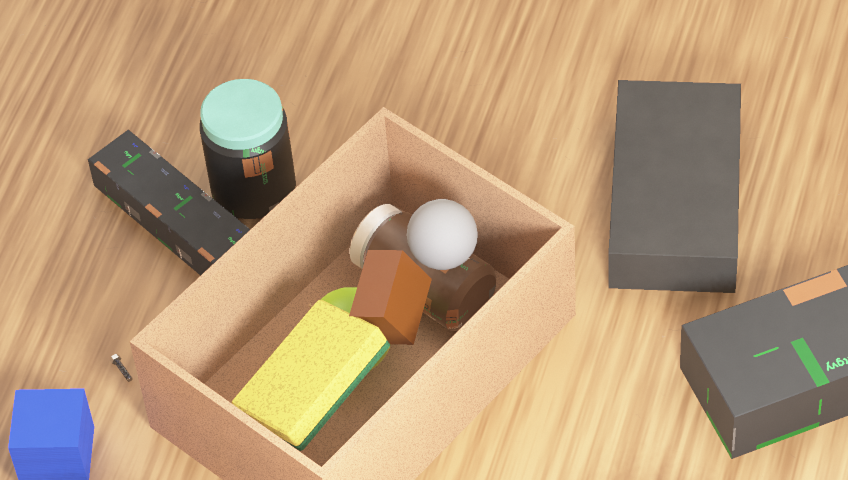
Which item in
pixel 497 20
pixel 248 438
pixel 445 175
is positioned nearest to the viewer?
pixel 248 438

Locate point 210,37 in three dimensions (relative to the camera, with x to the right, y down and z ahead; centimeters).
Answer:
(-19.2, -18.2, 244.8)

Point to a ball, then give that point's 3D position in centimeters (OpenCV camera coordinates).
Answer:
[442,234], at (1.5, -0.4, 215.2)

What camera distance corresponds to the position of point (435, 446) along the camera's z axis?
2150 mm

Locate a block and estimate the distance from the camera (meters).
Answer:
(391, 295), 2.113 meters

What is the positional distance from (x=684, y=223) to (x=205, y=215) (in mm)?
399

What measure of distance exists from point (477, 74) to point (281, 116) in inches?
8.99

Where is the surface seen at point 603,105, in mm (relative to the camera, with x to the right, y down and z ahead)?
(157, -118, 2375)

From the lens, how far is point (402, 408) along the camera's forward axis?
2064 mm

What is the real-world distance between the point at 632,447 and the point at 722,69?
40.4 centimetres

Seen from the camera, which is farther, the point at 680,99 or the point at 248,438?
the point at 680,99

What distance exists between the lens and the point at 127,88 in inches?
95.12

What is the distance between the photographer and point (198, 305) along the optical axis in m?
2.14

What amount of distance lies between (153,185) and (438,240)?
28.5 centimetres

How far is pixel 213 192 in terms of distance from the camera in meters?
2.31

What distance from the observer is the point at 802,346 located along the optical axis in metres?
2.14

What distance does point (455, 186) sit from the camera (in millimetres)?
2221

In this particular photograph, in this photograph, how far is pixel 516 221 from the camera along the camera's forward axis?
2.19 m

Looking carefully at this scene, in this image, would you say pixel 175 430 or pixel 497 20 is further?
pixel 497 20
